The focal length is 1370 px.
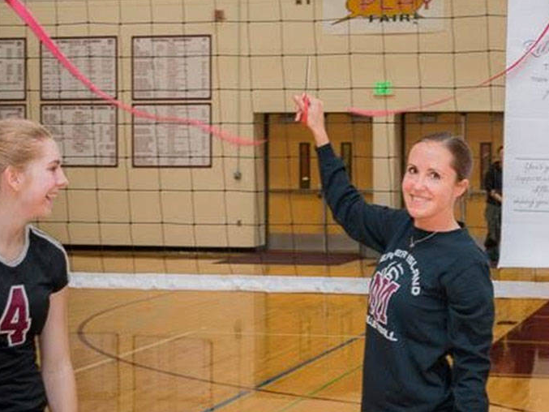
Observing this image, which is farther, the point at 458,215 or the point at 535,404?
the point at 458,215

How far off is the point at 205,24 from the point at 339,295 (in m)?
4.35

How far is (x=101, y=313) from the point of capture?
12.5 m

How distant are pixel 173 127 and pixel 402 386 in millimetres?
14088

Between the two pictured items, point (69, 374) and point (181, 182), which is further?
point (181, 182)

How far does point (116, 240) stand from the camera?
1758 cm

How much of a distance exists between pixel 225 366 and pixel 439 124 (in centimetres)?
775

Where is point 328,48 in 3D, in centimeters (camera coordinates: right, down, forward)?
(66, -192, 1662)

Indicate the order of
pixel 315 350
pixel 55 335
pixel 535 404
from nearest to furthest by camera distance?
pixel 55 335
pixel 535 404
pixel 315 350

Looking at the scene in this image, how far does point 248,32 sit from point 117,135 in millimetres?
2127

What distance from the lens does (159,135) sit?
56.5 feet

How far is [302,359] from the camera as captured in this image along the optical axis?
9836mm

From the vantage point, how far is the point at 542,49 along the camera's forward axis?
5045mm

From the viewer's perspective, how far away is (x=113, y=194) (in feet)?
57.6

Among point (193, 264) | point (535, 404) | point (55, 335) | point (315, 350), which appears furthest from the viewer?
point (193, 264)

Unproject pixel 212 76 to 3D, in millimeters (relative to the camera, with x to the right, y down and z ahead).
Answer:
(-777, -1609, 16992)

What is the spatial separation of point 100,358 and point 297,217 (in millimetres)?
7599

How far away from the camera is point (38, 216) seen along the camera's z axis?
3.12 metres

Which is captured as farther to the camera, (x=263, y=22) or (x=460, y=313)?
(x=263, y=22)

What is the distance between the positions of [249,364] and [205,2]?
26.2 feet

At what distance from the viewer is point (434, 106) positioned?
1609 centimetres

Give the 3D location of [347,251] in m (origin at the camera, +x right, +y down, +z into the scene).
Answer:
(0.92, 0.58, 17.23)

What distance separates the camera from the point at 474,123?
53.3ft
